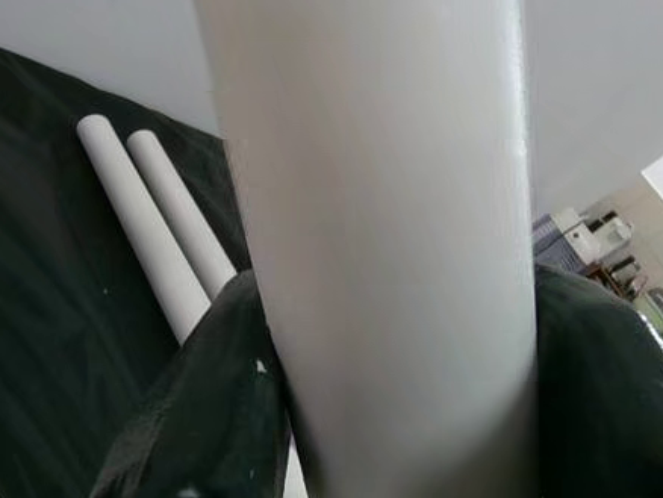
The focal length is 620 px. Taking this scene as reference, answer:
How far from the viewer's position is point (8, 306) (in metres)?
0.334

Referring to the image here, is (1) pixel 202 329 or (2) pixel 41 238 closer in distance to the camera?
(1) pixel 202 329

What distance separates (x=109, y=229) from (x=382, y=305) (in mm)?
422

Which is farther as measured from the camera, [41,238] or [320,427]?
[41,238]

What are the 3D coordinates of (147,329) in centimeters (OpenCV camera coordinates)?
(-12.1, 5.3, 40.9)

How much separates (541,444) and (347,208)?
0.037m

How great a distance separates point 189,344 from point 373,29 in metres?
0.039

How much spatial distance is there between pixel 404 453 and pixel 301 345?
0.65 inches

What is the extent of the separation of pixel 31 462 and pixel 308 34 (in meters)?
0.287

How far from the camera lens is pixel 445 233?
0.061 meters

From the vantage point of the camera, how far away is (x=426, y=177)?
6.0cm

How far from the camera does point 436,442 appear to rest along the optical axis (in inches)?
2.62

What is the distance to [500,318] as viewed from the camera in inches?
2.54

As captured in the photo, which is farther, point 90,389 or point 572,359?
point 90,389

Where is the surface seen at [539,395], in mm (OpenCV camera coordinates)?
(24, 17, 71)

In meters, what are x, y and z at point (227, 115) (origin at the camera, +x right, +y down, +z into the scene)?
(-0.011, -0.014, 0.065)

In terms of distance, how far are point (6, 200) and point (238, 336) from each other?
37.5cm

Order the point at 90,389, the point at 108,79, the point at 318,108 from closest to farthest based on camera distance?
the point at 318,108
the point at 90,389
the point at 108,79

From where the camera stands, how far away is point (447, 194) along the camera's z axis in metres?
0.061

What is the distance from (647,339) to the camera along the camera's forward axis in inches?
2.48

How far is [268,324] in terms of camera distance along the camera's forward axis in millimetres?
72

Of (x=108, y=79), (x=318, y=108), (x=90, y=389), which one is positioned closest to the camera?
(x=318, y=108)

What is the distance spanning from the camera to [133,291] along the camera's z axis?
0.423 m
